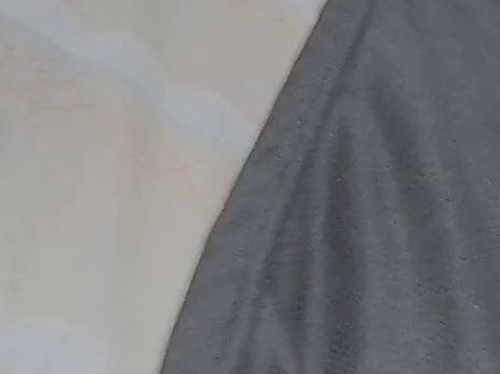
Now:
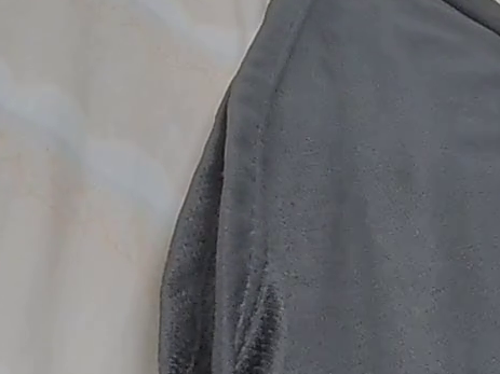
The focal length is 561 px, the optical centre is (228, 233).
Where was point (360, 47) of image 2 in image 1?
[439, 1]
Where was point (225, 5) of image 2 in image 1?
out of view
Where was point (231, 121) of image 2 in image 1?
[314, 70]
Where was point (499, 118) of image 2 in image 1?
out of view
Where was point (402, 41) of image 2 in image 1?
out of view
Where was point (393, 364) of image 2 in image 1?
out of view
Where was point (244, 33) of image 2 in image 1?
out of view
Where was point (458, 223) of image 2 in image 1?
out of view
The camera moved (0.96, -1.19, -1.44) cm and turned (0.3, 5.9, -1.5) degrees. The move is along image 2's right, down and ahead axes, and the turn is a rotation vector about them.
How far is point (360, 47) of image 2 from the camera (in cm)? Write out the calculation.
Match in image 1: (439, 1)
Lens distortion: too large to triangulate
Depth ~ 24.3 cm
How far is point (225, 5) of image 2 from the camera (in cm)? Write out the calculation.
Match in image 1: out of view, so can't triangulate
Depth ~ 22.1 cm
